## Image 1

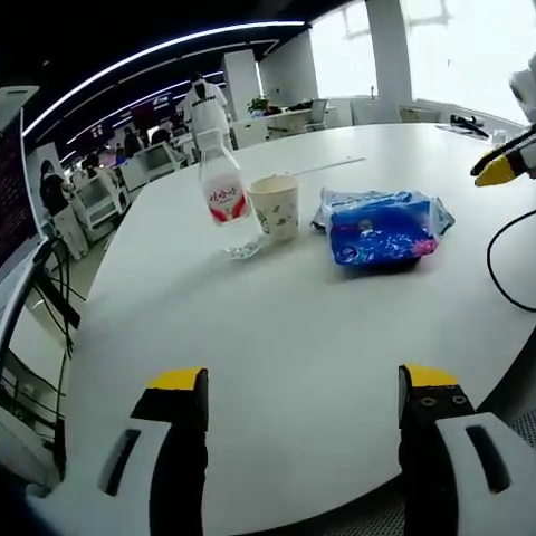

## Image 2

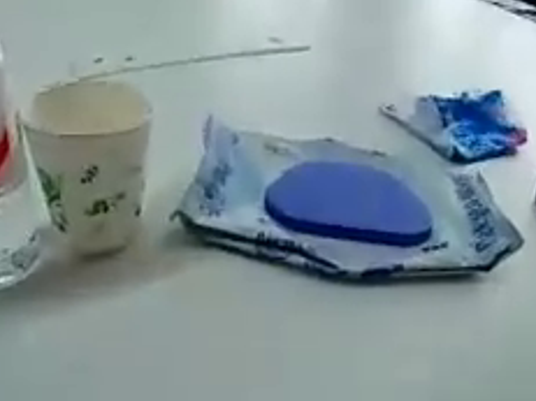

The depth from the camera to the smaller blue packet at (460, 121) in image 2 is 42.4 cm.
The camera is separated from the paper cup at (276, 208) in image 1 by 29.8 cm.
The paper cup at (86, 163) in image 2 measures 5.5 cm across.
